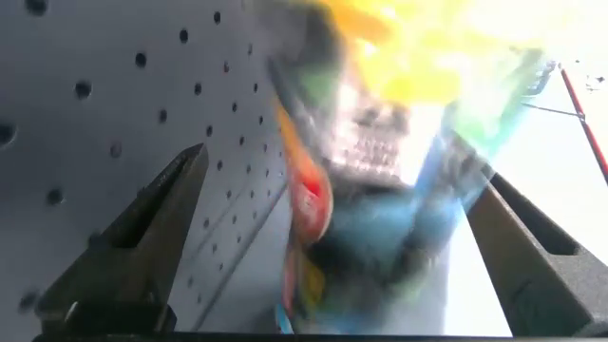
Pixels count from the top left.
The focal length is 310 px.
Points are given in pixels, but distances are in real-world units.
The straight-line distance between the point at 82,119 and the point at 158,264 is 5 cm.
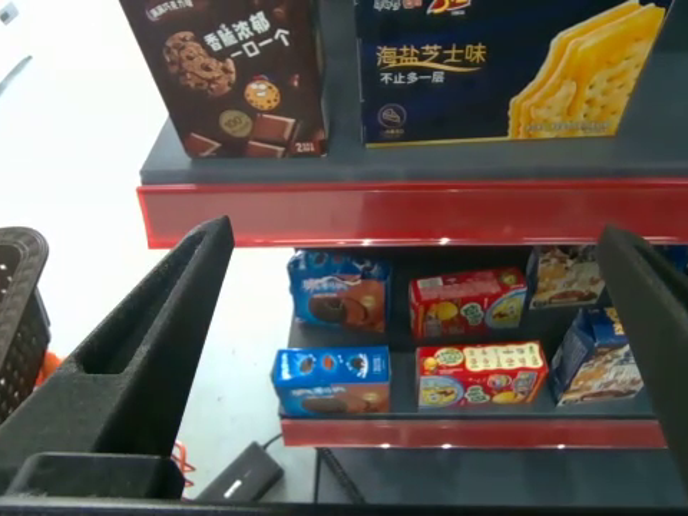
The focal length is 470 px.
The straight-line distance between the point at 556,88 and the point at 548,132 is 3 cm.
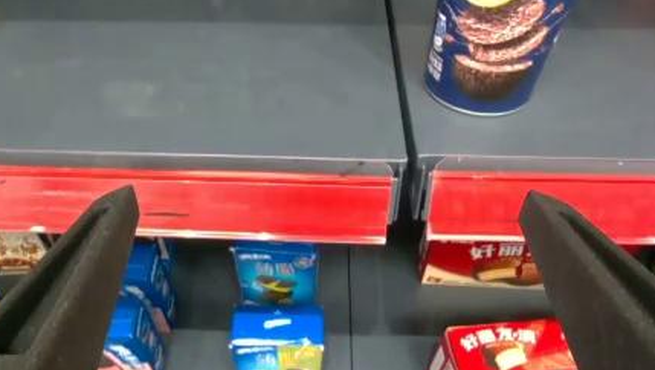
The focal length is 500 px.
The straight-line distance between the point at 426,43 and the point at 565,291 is 27 cm.
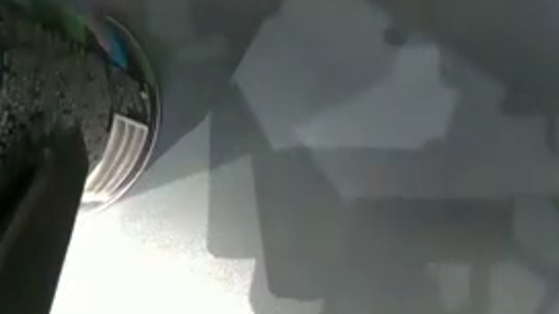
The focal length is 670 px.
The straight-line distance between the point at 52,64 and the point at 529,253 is 15 cm.
